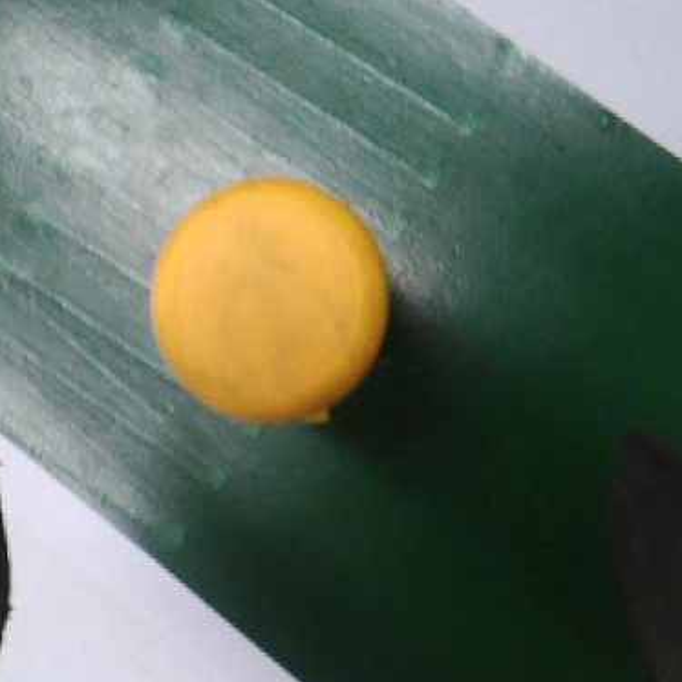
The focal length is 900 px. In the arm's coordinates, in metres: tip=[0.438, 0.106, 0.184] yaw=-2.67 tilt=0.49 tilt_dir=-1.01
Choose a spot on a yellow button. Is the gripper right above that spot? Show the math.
Yellow button: at (271, 297)
Going straight down, the gripper lands at: (339, 455)
Offset right in the picture ≈ -0.007 m
Offset up in the picture ≈ 0.030 m
Picture right, in the arm's axes = (cos(yaw), sin(yaw)) = (cos(-2.67), sin(-2.67)) = (-0.891, -0.454)
Picture up, in the arm's axes = (-sin(yaw), cos(yaw)) = (0.454, -0.891)
Move = offset right * picture right + offset up * picture up = -0.007 * (-0.891, -0.454) + 0.030 * (0.454, -0.891) = (0.020, -0.024) m
Target = tip + move = (0.438, 0.106) + (0.020, -0.024) = (0.458, 0.082) m
Distance to move = sqrt(0.020^2 + (-0.024)^2) = 0.031 m
Lined up (within 0.02 m)? 0.031 >= 0.02, so no
